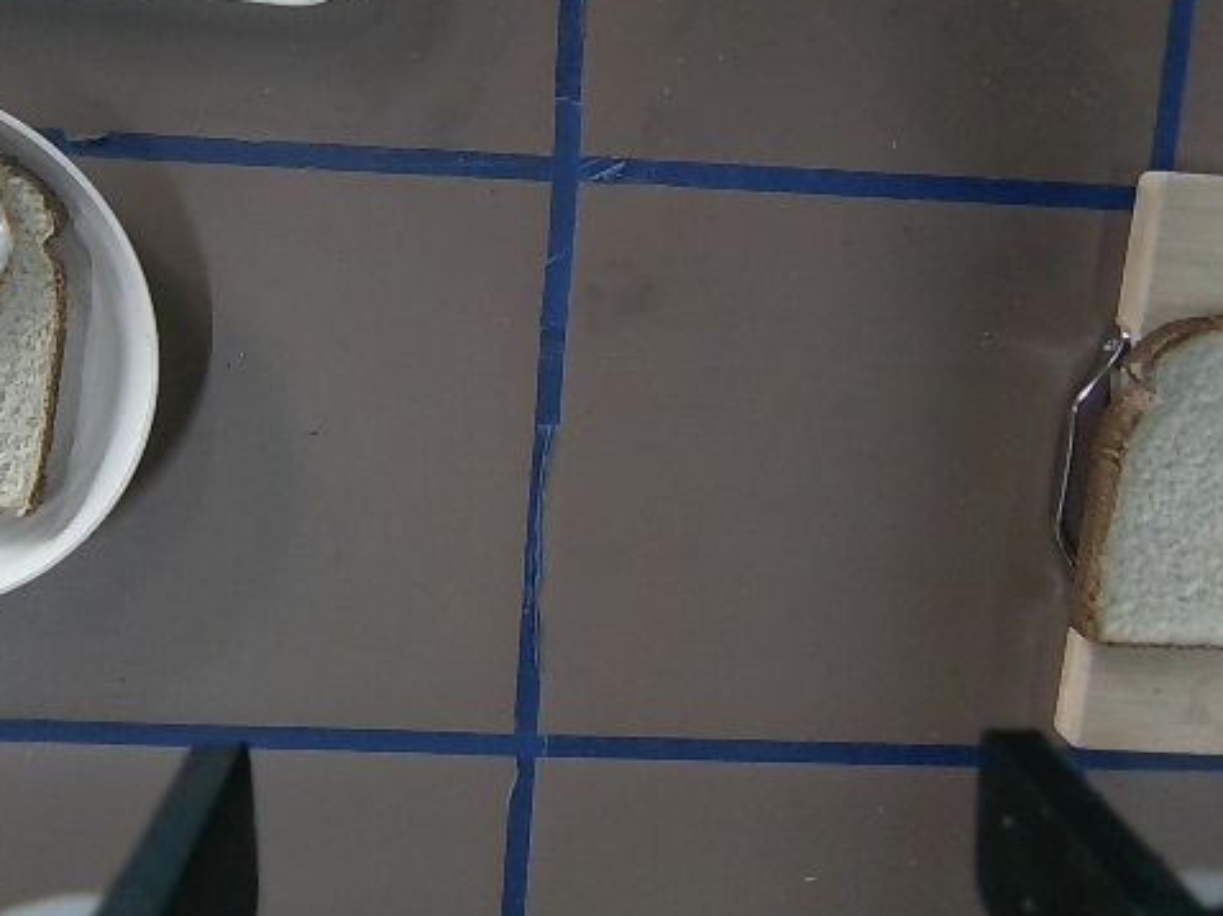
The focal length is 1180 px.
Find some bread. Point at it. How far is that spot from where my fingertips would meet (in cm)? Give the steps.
Where the fingertips would meet: at (609, 769), depth ≈ 16.0 cm
Bread: at (1206, 536), depth ≈ 46.7 cm
Forward = object depth - fingertip depth = 46.7 - 16.0 = 30.7 cm
Right of the fingertips ≈ 25.7 cm
Down from the fingertips ≈ 2.4 cm
Total distance = √(forward² + right² + down²) = √(30.7² + 25.7² + 2.4²) = 40.1 cm
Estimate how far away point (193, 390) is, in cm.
46.6
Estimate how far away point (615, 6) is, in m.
0.451
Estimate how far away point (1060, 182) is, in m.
0.470
